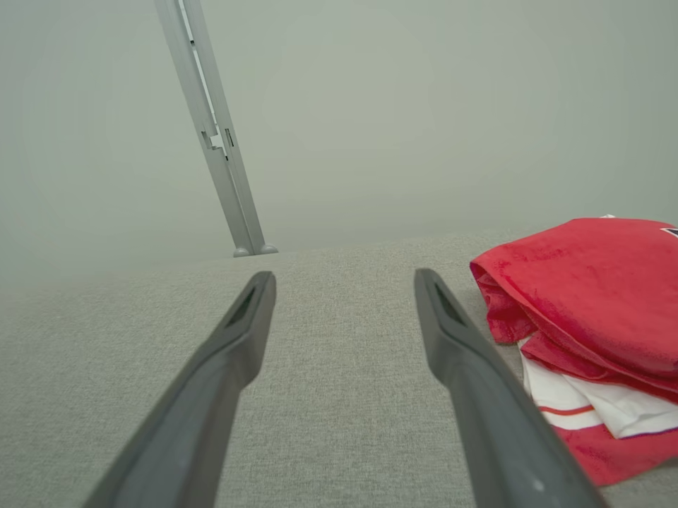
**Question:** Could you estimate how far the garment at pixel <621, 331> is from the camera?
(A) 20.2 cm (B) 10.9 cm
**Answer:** A

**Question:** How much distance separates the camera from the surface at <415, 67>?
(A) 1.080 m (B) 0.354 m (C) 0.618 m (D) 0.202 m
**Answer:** C

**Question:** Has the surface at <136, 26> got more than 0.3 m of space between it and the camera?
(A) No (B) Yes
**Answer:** B

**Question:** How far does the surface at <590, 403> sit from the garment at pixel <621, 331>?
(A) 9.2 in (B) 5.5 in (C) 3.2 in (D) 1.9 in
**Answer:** D

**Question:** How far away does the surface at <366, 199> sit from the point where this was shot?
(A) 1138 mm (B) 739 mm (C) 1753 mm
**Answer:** B

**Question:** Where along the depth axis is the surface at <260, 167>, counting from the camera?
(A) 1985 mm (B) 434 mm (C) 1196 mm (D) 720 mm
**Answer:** D

